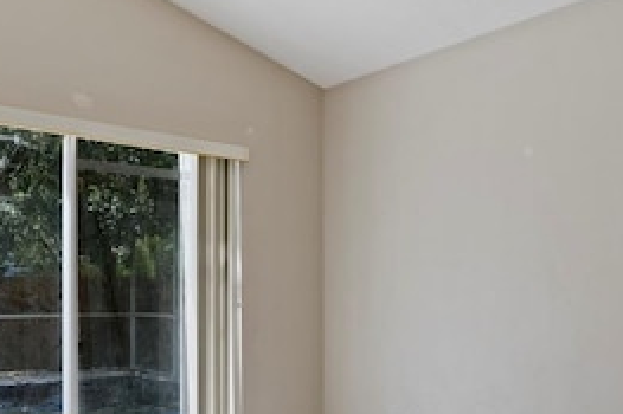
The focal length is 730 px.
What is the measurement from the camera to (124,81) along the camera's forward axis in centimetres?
394

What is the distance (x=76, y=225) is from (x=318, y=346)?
1.68 metres

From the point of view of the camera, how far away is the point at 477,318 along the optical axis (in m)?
3.68

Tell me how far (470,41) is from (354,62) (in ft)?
2.43

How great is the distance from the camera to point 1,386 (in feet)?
11.7

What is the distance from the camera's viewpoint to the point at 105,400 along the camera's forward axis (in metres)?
3.82

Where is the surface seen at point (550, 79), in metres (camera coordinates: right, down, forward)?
(1.12, -0.58, 3.47)

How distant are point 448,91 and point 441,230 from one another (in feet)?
2.42

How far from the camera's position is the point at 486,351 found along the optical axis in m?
3.62

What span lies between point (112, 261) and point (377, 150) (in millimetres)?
1630

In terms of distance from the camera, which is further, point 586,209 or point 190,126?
point 190,126

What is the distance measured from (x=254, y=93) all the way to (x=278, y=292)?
1.19 meters

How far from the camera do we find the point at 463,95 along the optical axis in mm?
3879

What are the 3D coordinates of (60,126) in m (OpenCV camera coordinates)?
(-1.21, -0.37, 3.68)

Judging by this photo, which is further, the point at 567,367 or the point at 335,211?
the point at 335,211

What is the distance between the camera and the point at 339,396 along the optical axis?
14.7ft

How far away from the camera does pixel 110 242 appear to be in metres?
3.91

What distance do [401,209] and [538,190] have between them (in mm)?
910

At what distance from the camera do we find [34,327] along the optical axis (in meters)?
3.62

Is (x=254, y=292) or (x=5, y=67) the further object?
(x=254, y=292)

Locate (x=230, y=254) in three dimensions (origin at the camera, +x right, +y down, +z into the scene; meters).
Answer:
(-0.46, 0.29, 4.28)
